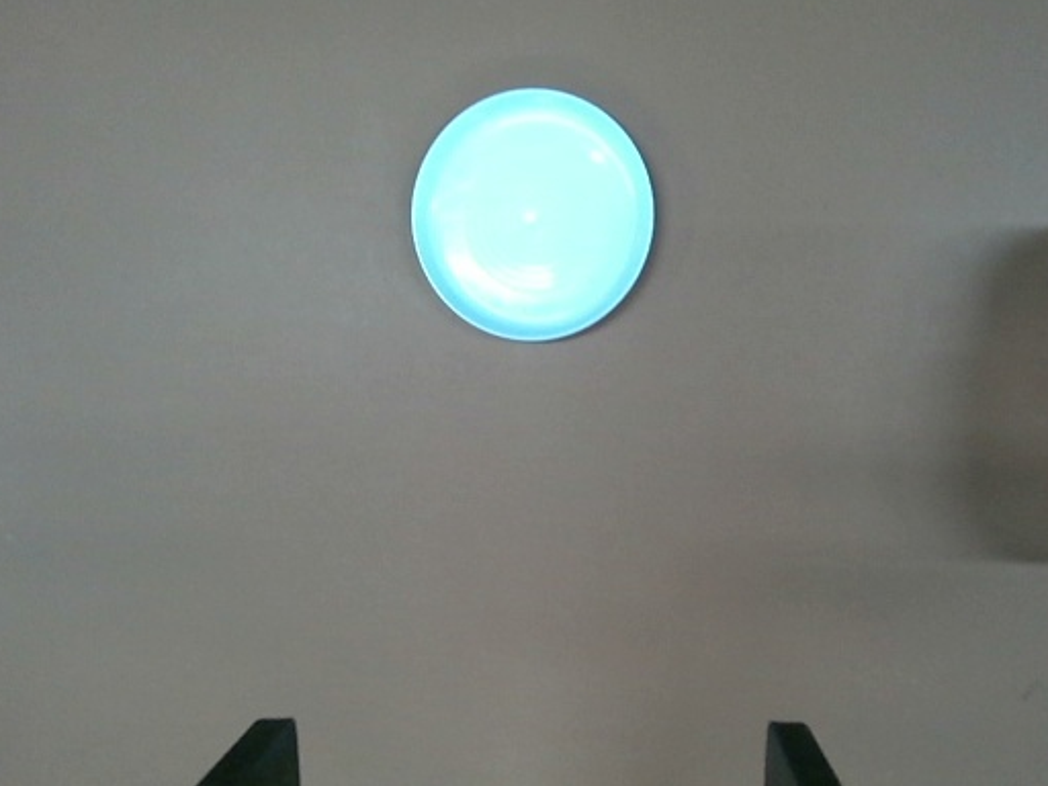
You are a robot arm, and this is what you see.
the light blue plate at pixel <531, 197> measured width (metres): 0.19
